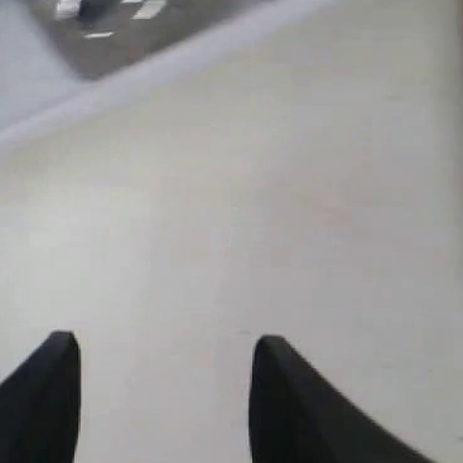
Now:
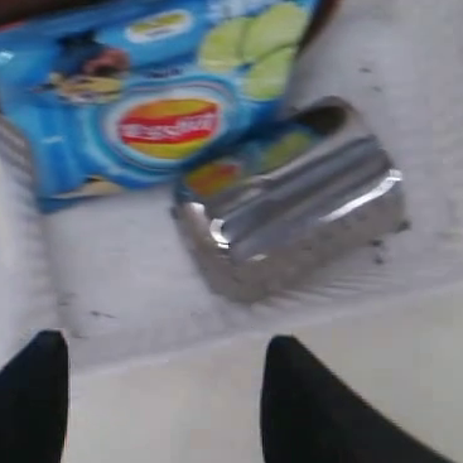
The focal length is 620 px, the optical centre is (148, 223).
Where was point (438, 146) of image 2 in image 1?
out of view
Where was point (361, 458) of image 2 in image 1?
on the gripper
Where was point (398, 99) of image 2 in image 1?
out of view
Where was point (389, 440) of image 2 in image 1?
on the gripper
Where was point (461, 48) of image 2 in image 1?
out of view
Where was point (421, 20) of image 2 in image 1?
out of view
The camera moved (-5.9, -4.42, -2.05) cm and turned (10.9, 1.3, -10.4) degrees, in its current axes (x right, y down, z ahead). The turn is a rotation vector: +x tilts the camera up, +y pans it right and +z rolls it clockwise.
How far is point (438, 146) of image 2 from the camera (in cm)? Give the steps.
Same point in image 1: out of view, so can't triangulate
Depth ~ 30.6 cm
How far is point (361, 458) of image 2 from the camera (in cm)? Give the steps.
Same point in image 1: it moves with the camera, so can't triangulate
Depth ~ 7.5 cm
